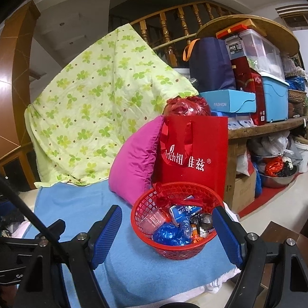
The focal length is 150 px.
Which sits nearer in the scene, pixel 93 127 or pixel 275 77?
pixel 275 77

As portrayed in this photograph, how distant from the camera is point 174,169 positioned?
54.5cm

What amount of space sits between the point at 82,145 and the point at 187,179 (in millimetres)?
988

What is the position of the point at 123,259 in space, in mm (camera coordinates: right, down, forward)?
(-98, 311, 345)

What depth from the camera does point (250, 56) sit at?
2.045 ft

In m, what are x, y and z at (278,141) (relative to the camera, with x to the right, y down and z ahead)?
(0.990, -0.129, 0.845)

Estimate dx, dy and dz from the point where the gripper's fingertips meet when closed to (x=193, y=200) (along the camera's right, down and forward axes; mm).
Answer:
(100, 83, 259)

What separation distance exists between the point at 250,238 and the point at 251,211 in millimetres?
1111

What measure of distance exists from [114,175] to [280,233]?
886 millimetres

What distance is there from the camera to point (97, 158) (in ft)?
3.676

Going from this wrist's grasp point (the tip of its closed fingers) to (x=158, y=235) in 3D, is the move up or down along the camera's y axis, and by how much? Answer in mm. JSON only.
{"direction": "down", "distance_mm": 153}

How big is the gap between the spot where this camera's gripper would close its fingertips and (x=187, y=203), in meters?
0.266

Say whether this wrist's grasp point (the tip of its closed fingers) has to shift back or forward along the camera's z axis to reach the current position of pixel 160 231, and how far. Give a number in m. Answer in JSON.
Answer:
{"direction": "forward", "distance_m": 0.197}

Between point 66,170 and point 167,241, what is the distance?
3.358 ft

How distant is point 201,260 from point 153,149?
1.422 feet

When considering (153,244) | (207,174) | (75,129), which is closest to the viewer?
(153,244)

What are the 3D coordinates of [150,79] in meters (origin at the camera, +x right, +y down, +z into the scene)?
(-0.027, -0.462, 0.819)

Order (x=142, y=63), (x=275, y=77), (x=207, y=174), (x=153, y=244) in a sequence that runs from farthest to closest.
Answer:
1. (x=142, y=63)
2. (x=275, y=77)
3. (x=207, y=174)
4. (x=153, y=244)

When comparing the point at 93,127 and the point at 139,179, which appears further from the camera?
the point at 93,127

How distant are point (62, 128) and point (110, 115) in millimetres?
450

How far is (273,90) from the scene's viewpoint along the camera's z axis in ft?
2.188

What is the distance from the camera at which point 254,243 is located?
0.064 m

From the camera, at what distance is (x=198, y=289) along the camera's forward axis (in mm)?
263

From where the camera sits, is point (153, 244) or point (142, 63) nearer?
point (153, 244)

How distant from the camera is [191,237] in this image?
0.297 m

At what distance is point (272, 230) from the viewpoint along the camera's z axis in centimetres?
45.7

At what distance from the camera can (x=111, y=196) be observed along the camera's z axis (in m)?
0.713
